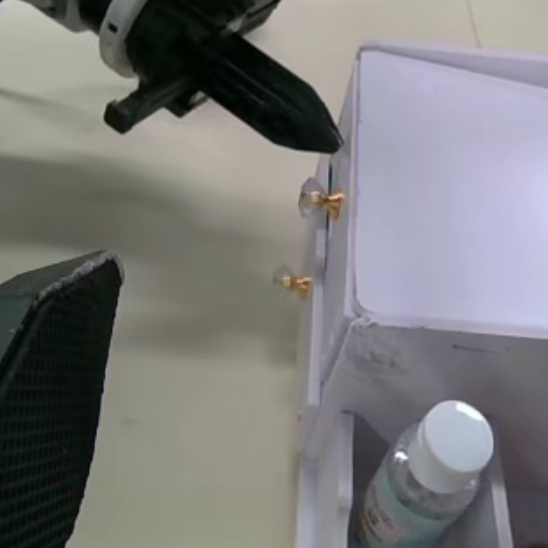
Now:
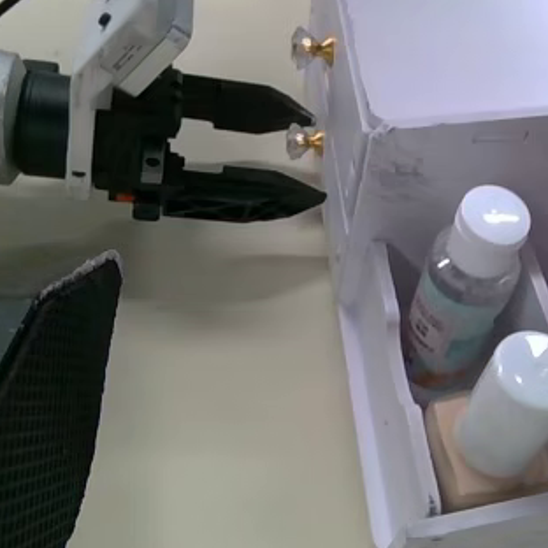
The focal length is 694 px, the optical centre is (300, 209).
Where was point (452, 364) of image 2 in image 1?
out of view
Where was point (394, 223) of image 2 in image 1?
[364, 402]
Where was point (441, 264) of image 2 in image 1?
[402, 460]
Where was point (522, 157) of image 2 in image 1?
[503, 363]
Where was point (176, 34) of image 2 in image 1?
moved
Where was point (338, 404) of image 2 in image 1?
out of view
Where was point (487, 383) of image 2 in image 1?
out of view
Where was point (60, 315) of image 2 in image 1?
on the gripper
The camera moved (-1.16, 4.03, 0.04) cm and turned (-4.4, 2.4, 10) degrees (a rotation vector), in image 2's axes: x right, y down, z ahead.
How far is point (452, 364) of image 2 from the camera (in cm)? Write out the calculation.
In image 1: out of view, so can't triangulate
Estimated depth ≈ 24.3 cm
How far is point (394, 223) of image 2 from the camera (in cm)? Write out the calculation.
In image 1: (364, 402)
Lens distortion: small
With the camera's turn undone = (364, 402) rotated by (4.4, -2.4, -10) degrees = (361, 334)
Parallax in y = 334 - 223 = 111 px
Pixels from centre = 334 - 209 = 125 px
Depth = (focal length × move down - pixels from centre × move ahead) / parallax = (694 × 4.03 - 125 × 0.04) / 111 = (2796.82 - 5) / 111 = 2791.82 / 111 = 25.2 cm
